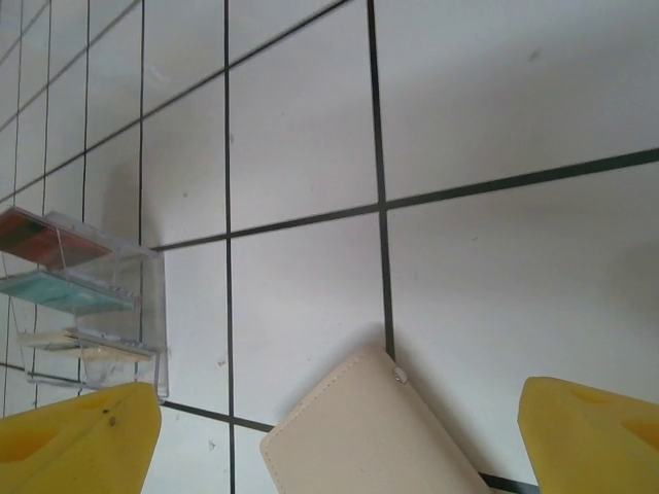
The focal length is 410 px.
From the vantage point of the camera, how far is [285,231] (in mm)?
201

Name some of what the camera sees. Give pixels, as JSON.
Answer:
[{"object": "clear plastic tray", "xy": [93, 298]}]

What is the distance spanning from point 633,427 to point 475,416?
7.6cm

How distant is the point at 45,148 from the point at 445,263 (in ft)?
1.484

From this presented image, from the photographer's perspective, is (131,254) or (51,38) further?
(51,38)

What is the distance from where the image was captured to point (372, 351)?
16.1 cm

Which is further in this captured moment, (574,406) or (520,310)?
(520,310)

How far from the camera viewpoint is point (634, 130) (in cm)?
11.7

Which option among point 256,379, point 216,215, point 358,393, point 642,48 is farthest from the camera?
point 216,215

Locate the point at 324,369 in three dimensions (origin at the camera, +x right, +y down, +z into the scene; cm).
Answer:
(-0.2, 5.3, 18.1)

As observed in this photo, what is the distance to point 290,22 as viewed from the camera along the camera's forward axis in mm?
208

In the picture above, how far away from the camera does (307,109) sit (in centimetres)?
19.7

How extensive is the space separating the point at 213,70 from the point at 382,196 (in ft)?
0.490

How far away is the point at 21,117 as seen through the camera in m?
0.482

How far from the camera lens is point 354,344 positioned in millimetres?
172

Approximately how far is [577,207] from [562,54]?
50 mm

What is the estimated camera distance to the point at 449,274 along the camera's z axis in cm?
14.9

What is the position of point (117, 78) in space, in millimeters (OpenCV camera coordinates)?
(-172, -141, 328)
